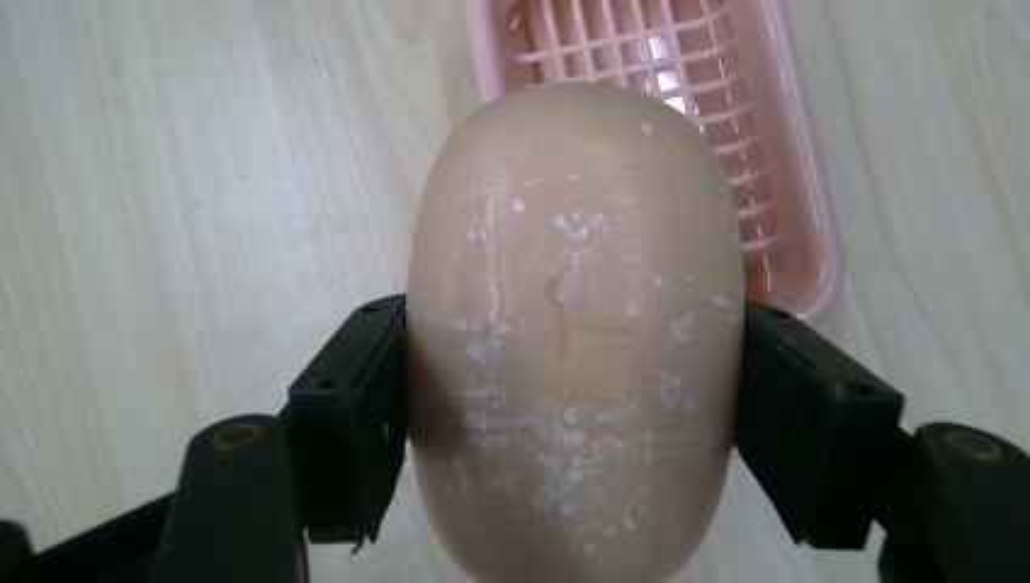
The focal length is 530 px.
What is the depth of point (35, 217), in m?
0.176
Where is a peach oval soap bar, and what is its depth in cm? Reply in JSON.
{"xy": [576, 282], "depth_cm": 6.9}
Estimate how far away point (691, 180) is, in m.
0.073
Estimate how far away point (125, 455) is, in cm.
17.2
